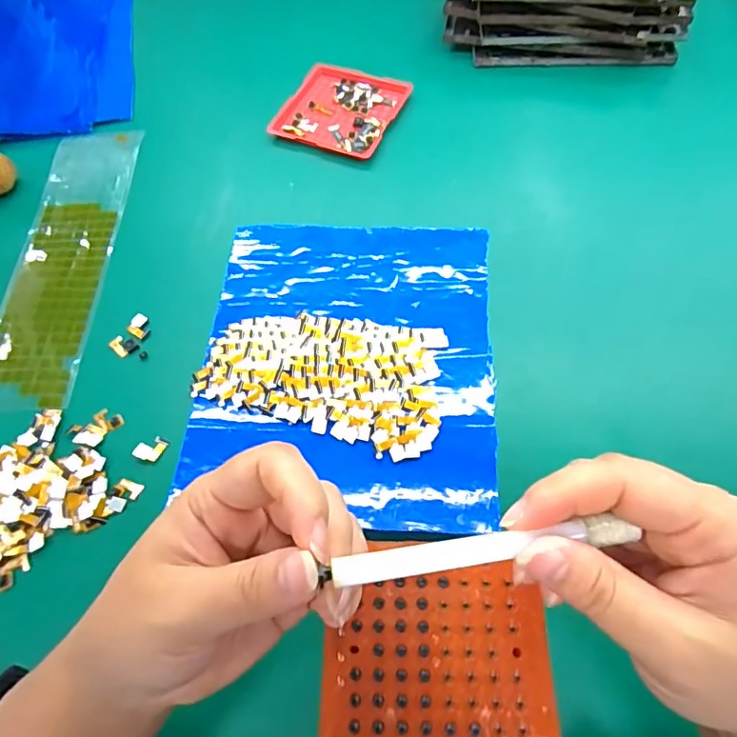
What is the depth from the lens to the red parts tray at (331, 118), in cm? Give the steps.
Edges: (267, 131), (412, 86)
Real size across the line of sight ≈ 13.7 cm
Size in pixels = √((412 - 267)² + (131 - 86)²) = 152 px
Focal length ≈ 530 px
Distance from the camera = focal length × real size / size in pixels = 530 × 13.7 / 152 = 47.8 cm
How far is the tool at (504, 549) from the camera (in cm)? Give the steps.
Edges: (330, 575), (636, 525)
Real size across the line of sight ≈ 9.7 cm
Size in pixels = √((636 - 330)² + (575 - 525)²) = 310 px
Distance from the camera = focal length × real size / size in pixels = 530 × 9.7 / 310 = 16.6 cm
